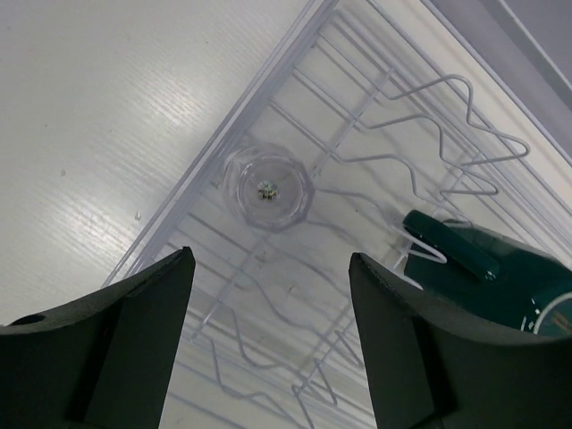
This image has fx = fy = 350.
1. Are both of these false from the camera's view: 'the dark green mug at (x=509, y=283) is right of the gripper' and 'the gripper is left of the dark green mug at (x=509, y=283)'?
No.
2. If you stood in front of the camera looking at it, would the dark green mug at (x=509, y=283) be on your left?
Yes.
